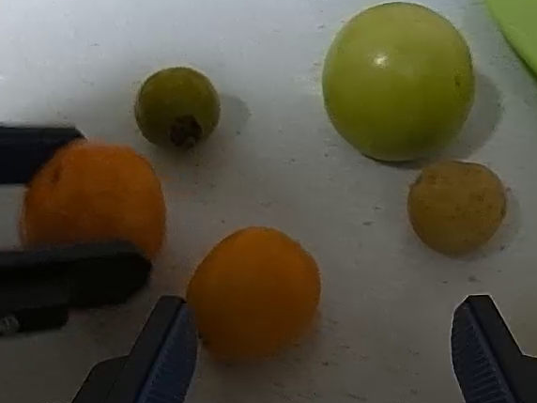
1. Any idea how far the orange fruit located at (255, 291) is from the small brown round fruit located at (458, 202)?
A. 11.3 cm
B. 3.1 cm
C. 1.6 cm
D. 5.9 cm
D
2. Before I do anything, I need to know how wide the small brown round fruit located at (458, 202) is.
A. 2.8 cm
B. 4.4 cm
A
